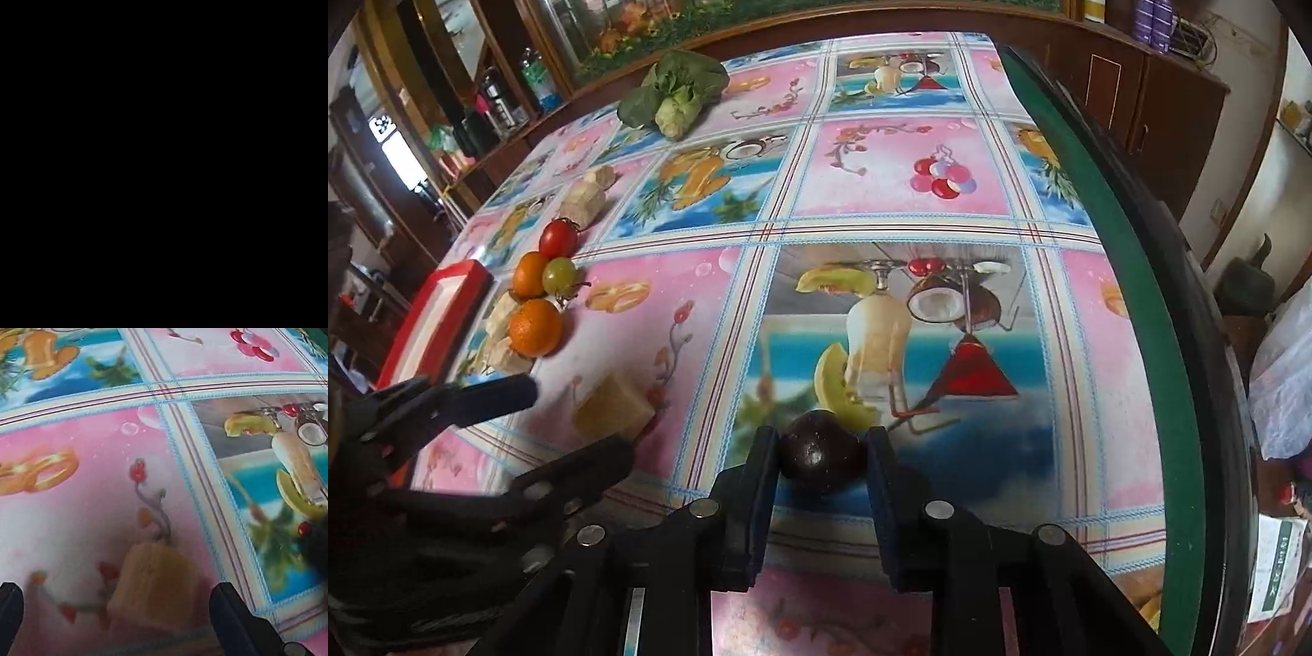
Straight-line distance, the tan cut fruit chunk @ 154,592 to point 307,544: 80 mm.
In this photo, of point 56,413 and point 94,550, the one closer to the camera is point 94,550.
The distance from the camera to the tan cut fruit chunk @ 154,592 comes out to 128 mm.
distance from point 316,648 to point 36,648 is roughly 128 mm
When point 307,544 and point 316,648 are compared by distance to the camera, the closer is point 316,648.
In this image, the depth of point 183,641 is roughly 119 mm.
